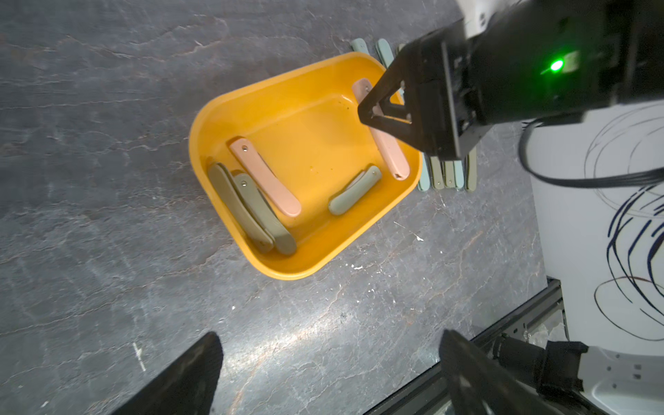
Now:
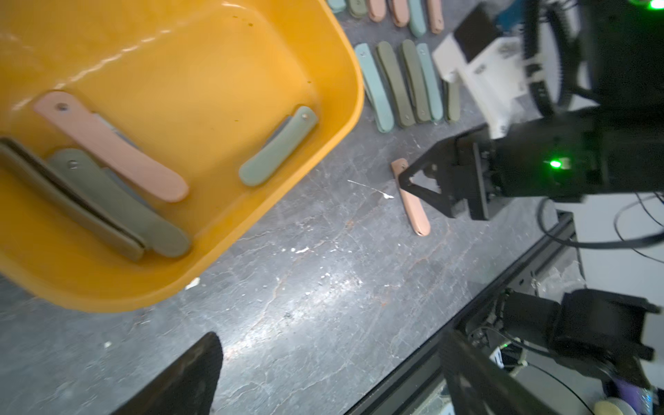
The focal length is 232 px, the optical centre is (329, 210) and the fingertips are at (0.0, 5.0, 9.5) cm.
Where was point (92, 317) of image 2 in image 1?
[229, 285]
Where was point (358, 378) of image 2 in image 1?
[384, 380]
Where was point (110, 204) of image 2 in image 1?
[260, 213]
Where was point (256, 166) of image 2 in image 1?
[339, 202]
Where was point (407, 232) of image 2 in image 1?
[430, 270]
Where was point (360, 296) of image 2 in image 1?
[393, 313]
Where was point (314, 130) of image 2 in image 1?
[377, 183]
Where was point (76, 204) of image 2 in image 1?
[245, 209]
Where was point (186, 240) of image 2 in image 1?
[295, 244]
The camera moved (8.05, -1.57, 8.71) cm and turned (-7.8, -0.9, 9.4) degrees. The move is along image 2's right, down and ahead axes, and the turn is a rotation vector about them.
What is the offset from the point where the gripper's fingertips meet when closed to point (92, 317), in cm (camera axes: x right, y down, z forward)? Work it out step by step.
Same point in image 1: (229, 285)
Lens distortion: small
Without the rotation = (229, 285) rotated by (7.8, 0.9, -9.4) degrees = (247, 265)
Disparity in x = 247 - 92 = 155 px
Pixels from centre = 247 - 329 = -82 px
Depth = (focal length × move right - pixels from centre × move ahead) / disparity = (232 × 8.05 - (-82) × 8.71) / 155 = (1867.6 - (-714.22)) / 155 = 2581.82 / 155 = 16.7 cm
Right of the camera ≈ -17.1 cm
Down from the camera ≈ 7.2 cm
Offset = (right, down, depth) - fingertips = (-17.1, 7.2, 16.7) - (0.0, 5.0, 9.5) = (-17.1, 2.2, 7.2) cm
Would closing now pinch that exact spot? no
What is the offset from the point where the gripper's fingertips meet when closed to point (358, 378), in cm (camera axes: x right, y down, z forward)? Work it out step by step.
Same point in image 1: (384, 380)
Lens distortion: small
Without the rotation = (384, 380) rotated by (7.8, 0.9, -9.4) degrees = (406, 326)
Disparity in y = 326 - 378 = -52 px
Pixels from centre = 326 - 210 = 116 px
Depth = (focal length × move down - pixels from centre × move ahead) / disparity = (232 × (-1.57) - 116 × 8.71) / (-52) = (-364.24 - 1010.36) / (-52) = -1374.6 / (-52) = 26.4 cm
Right of the camera ≈ 3.3 cm
Down from the camera ≈ 17.9 cm
Offset = (right, down, depth) - fingertips = (3.3, 17.9, 26.4) - (0.0, 5.0, 9.5) = (3.3, 12.9, 16.9) cm
Would closing now pinch that exact spot? no
